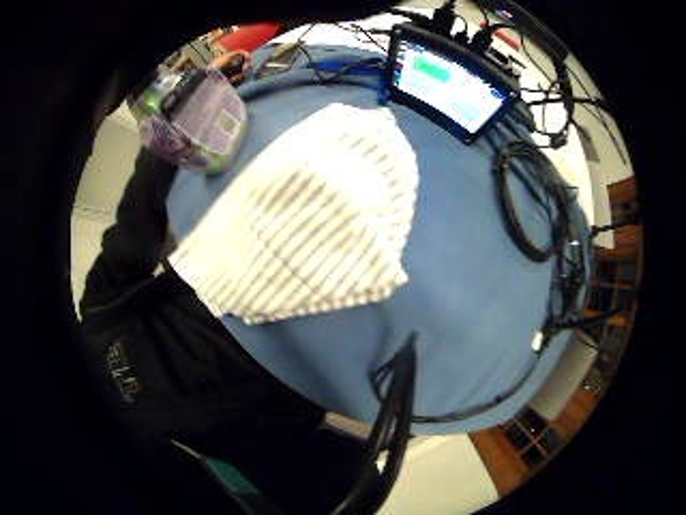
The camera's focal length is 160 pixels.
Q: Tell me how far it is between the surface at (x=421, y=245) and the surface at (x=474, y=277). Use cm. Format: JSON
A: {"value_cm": 6.9}
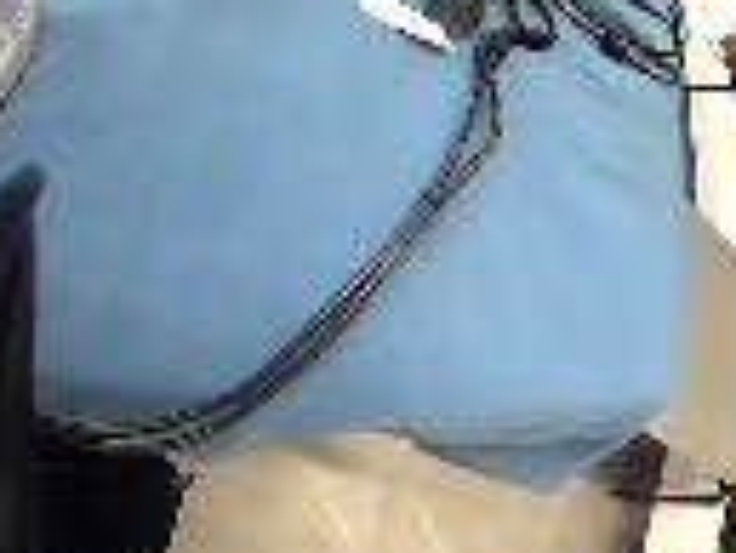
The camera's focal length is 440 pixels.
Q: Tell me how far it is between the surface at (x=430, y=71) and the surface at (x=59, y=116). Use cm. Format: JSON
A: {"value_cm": 19.6}
